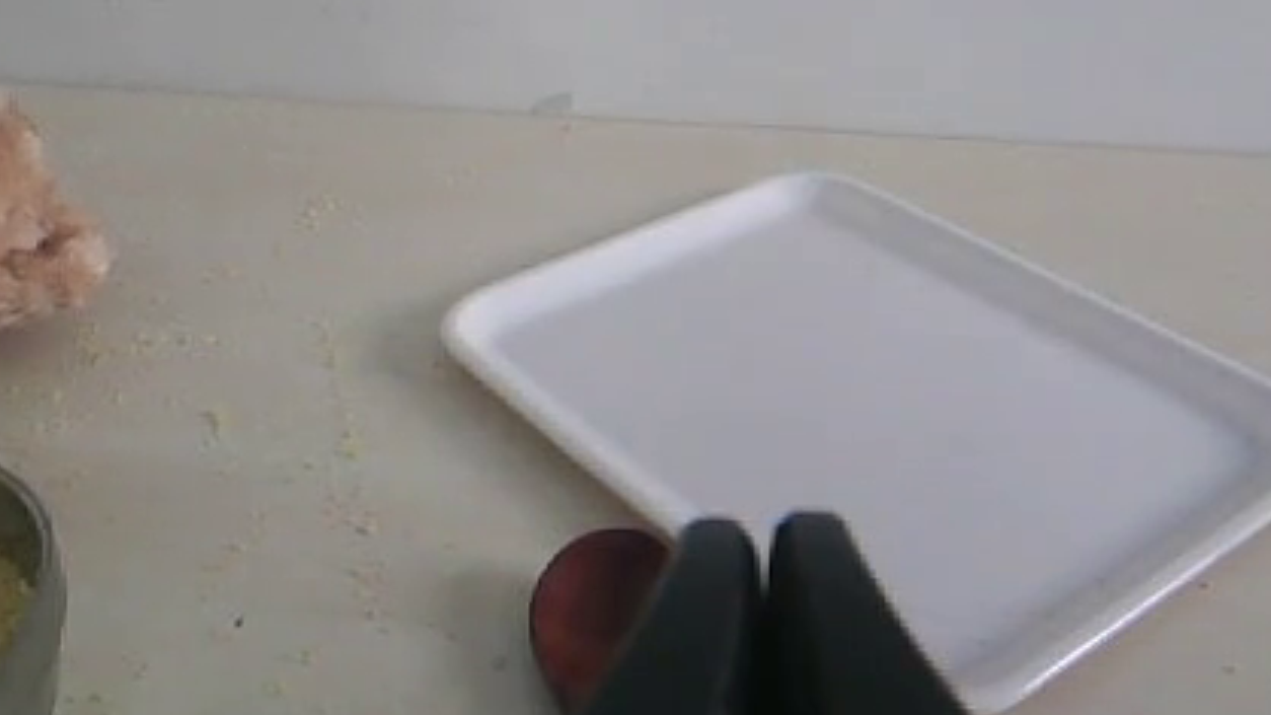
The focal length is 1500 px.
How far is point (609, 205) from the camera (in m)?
0.635
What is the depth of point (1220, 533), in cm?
43.0
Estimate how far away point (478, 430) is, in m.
0.492
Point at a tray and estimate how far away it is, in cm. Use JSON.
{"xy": [795, 345], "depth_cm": 53.1}
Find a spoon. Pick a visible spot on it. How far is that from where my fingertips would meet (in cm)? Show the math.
Where the fingertips would meet: at (765, 622), depth ≈ 12.0 cm
Spoon: at (591, 591), depth ≈ 39.2 cm
Ahead = object depth - fingertip depth = 39.2 - 12.0 = 27.2 cm
Right of the fingertips ≈ -4.7 cm
Down from the fingertips ≈ 6.4 cm
Total distance = √(ahead² + right² + down²) = √(27.2² + (-4.7)² + 6.4²) = 28.3 cm
